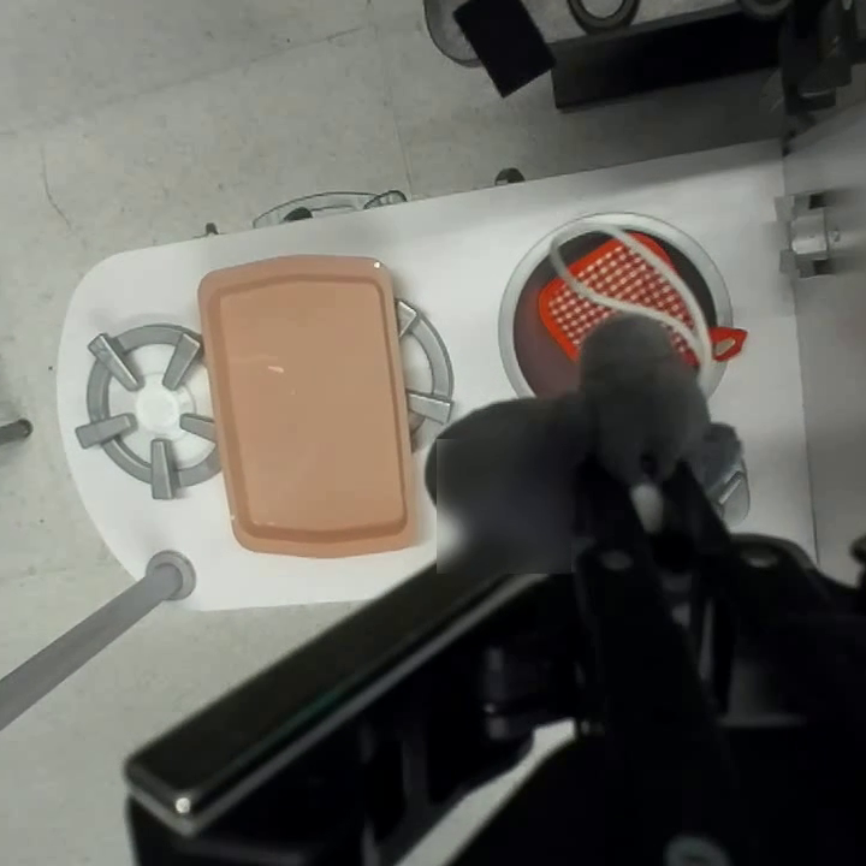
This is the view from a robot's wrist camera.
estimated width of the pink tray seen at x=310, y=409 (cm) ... 15.0
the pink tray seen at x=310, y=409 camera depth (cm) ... 65.9
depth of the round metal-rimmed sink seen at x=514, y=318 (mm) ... 640
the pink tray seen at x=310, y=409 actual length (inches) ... 8.9
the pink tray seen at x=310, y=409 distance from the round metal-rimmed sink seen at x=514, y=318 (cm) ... 16.6
